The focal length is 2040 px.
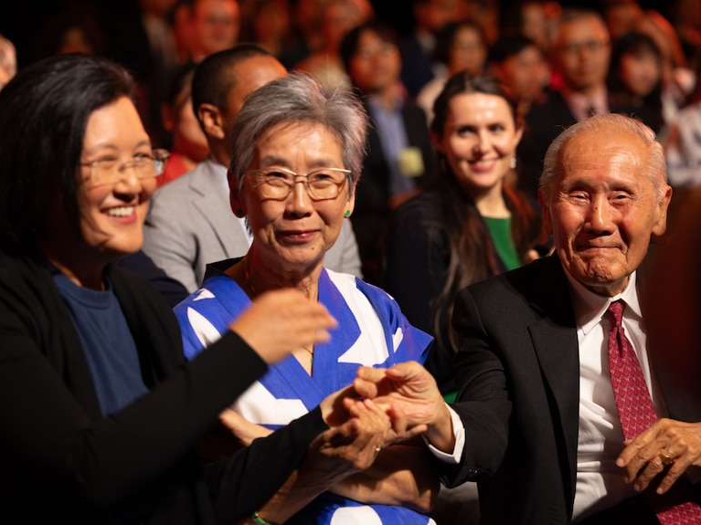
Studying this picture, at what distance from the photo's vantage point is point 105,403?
3.51m

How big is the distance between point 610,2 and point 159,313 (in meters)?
14.2

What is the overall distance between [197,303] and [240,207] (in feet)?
1.29

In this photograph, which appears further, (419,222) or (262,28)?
(262,28)

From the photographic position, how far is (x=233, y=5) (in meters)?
13.5

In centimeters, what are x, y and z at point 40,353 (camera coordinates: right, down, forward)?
(-49, 14, 319)

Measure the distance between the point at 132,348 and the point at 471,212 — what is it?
3831 millimetres

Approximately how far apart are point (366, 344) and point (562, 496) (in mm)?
567

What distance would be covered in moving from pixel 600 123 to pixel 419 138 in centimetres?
658

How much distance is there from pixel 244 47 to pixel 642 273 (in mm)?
2697

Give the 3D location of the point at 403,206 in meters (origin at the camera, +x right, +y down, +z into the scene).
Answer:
(0.19, -0.20, 7.35)

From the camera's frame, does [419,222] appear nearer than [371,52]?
Yes

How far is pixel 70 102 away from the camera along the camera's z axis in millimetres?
3317

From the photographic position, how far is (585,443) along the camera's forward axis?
487 centimetres

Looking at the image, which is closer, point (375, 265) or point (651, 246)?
point (651, 246)

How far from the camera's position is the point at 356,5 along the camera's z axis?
589 inches

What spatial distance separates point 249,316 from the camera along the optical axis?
10.9 ft

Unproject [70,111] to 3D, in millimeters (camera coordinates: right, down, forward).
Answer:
(-456, -246, 3313)

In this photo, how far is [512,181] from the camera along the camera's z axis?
831cm

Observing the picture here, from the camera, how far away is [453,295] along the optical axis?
6.96 meters

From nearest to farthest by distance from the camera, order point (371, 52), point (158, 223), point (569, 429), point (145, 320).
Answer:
point (145, 320)
point (569, 429)
point (158, 223)
point (371, 52)

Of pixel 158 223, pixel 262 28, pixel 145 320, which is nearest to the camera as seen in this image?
pixel 145 320

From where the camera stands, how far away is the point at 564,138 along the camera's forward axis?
4.91m
